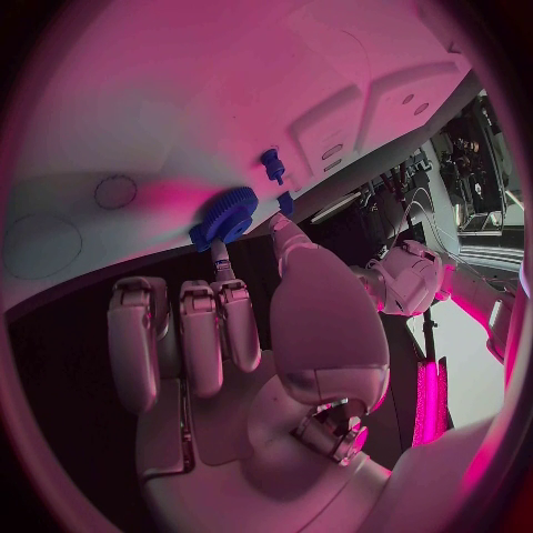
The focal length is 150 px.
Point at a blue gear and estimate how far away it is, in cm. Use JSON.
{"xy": [230, 215], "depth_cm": 13.7}
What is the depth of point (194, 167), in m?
0.079
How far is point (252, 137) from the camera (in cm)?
8.0
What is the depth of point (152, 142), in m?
0.047
